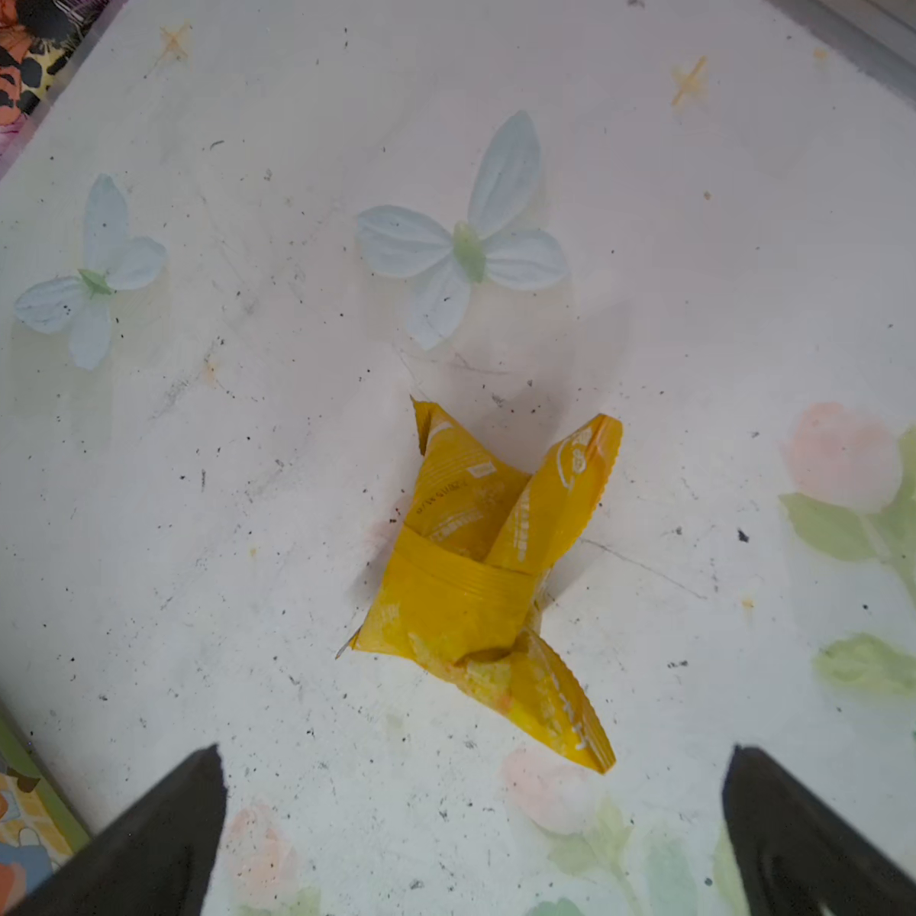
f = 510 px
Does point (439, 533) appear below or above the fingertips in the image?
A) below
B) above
B
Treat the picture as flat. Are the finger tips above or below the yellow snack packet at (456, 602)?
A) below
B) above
A
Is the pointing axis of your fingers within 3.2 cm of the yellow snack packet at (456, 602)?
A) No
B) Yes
B
